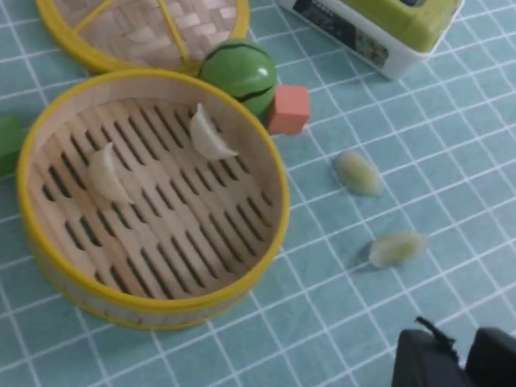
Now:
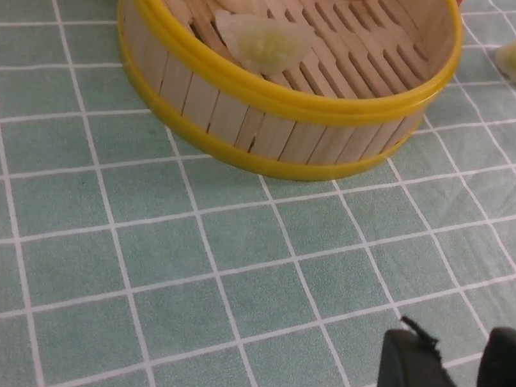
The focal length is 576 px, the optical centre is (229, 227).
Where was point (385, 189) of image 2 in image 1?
[248, 319]
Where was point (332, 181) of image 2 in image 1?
[207, 323]
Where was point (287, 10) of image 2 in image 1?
[157, 183]
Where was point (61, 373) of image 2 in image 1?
out of view
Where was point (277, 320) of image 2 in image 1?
out of view
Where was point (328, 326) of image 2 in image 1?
out of view
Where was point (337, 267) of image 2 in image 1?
out of view
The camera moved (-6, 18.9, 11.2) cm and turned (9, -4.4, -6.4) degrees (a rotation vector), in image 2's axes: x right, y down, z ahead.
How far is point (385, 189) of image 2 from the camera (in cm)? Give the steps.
Same point in image 1: (248, 319)
Lens distortion: small
Without the rotation = (248, 319) rotated by (-9, 4.4, 6.4) degrees = (278, 420)
Parallax in y = 420 - 189 = 231 px
Pixels from centre = 420 - 227 = 193 px
Depth = (focal length × move down - pixels from centre × move ahead) / parallax = (576 × 18.9 - 193 × 11.2) / 231 = (10886.4 - 2161.6) / 231 = 8724.8 / 231 = 37.8 cm
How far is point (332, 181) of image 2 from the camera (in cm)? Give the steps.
Same point in image 1: (207, 323)
Lens distortion: small
Without the rotation = (207, 323) rotated by (-9, 4.4, 6.4) degrees = (235, 418)
Parallax in y = 418 - 181 = 237 px
Pixels from centre = 418 - 227 = 191 px
Depth = (focal length × move down - pixels from centre × move ahead) / parallax = (576 × 18.9 - 191 × 11.2) / 237 = (10886.4 - 2139.2) / 237 = 8747.2 / 237 = 36.9 cm
